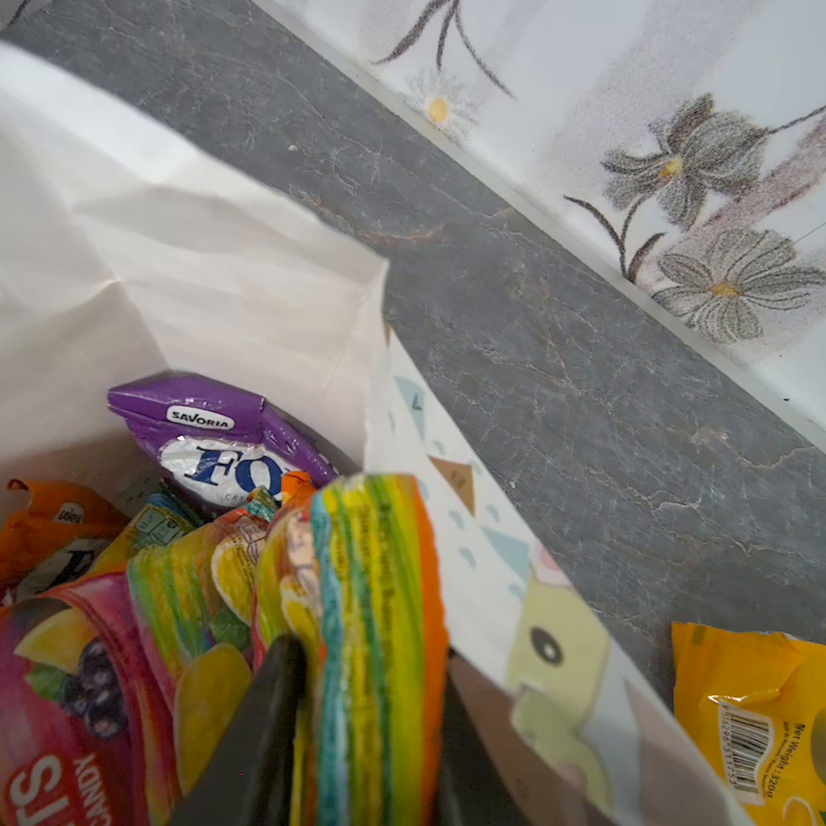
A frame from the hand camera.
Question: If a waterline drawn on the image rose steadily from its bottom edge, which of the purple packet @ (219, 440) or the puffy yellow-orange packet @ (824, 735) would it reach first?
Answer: The puffy yellow-orange packet

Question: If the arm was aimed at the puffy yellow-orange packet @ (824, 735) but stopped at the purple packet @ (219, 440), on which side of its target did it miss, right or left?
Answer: Left

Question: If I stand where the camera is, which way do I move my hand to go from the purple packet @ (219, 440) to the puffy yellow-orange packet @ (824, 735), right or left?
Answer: Right

